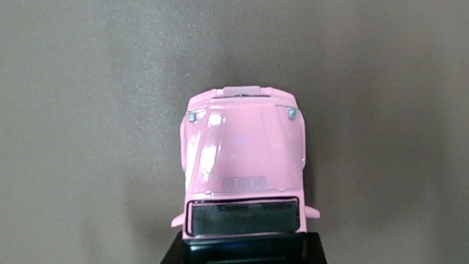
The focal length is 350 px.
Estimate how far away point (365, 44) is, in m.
0.163
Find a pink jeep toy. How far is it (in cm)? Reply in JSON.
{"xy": [242, 132], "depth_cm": 13.0}
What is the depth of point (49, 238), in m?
0.160
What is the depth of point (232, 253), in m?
0.121
